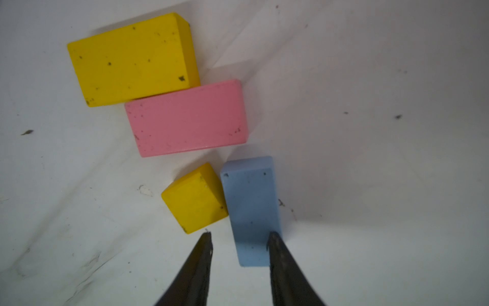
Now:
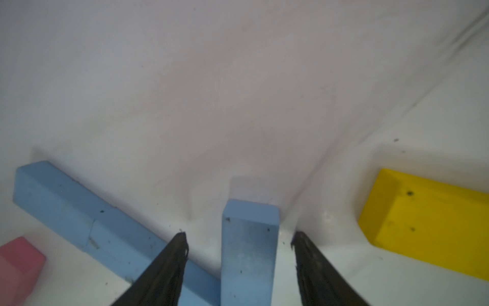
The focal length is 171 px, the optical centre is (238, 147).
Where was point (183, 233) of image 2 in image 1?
moved
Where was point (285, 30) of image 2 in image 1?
out of view
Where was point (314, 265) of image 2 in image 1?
on the gripper
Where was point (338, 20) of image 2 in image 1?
out of view
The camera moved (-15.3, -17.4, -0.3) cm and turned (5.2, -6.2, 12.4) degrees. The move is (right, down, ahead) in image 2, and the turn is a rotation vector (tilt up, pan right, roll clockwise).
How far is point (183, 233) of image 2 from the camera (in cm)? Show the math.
Match in image 1: it moved, so can't triangulate
Depth by eye ≈ 9.3 cm
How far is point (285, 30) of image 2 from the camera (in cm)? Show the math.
Match in image 1: out of view, so can't triangulate
Depth by eye ≈ 7.5 cm
